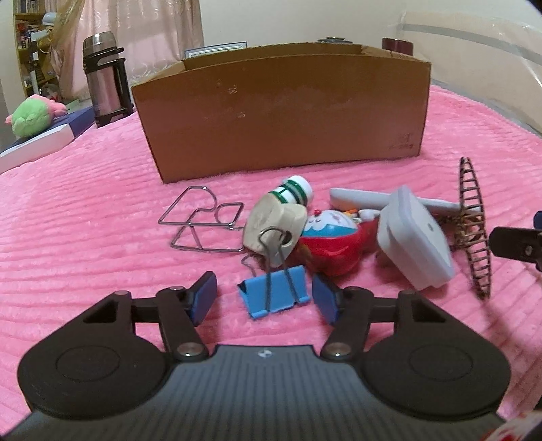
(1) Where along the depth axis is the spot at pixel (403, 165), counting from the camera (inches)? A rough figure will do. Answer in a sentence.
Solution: In camera coordinates, the spot at pixel (403, 165) has a depth of 11 in.
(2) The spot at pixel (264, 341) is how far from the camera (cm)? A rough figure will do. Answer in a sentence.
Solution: The range from the camera to the spot at pixel (264, 341) is 13 cm.
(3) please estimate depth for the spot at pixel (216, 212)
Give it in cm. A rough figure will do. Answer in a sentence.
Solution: The camera sees the spot at pixel (216, 212) at a depth of 23 cm.
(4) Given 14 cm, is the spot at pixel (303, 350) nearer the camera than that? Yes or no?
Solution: yes
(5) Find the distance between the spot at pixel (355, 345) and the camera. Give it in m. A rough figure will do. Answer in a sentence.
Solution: Along the camera's viewing axis, the spot at pixel (355, 345) is 0.06 m out.
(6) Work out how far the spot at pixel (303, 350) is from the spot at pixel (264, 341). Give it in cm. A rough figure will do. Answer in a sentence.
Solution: A straight line from the spot at pixel (303, 350) to the spot at pixel (264, 341) would be 8 cm long.
